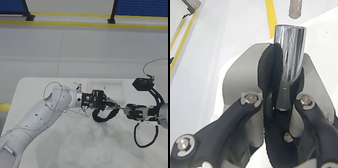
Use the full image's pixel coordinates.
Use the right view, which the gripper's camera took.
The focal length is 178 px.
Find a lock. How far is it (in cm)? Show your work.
Location: (289, 52)
Opposite edges: (282, 110), (290, 25)
Size in pixels = √((290 − 282)² + (110 − 25)²) = 85 px
Actual size ≈ 5.5 cm
Depth = focal length × actual size / size in pixels = 178 × 5.5 / 85 = 11.5 cm
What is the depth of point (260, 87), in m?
0.102
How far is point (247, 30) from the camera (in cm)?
205.1
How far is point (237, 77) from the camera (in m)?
0.105
